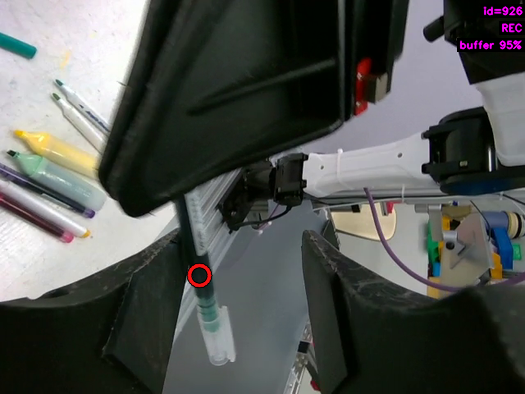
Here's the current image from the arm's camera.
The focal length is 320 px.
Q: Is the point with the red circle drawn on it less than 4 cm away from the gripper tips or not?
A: yes
